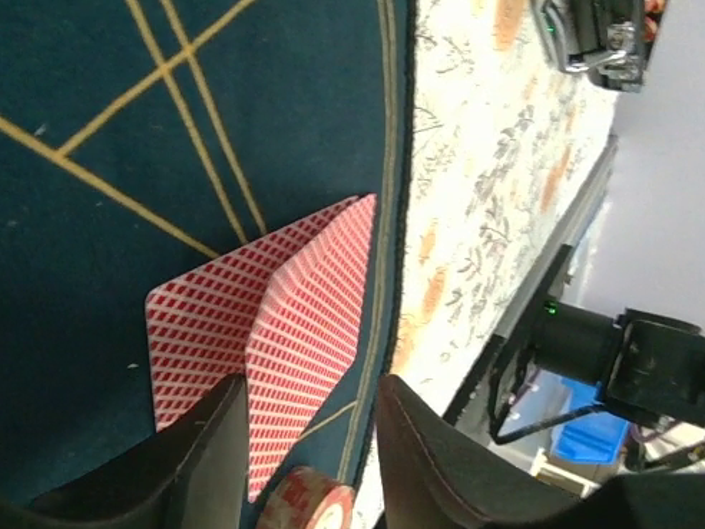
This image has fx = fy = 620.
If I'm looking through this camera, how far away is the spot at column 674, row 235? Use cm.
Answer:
About 78.1 cm.
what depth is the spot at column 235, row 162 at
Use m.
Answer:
About 0.142 m.
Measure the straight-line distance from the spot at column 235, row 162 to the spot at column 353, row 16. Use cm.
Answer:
About 5.7 cm.
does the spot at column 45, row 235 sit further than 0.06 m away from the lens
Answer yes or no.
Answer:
Yes.
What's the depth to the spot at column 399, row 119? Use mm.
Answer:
About 210 mm.
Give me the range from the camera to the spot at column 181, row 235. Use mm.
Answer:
About 132 mm.
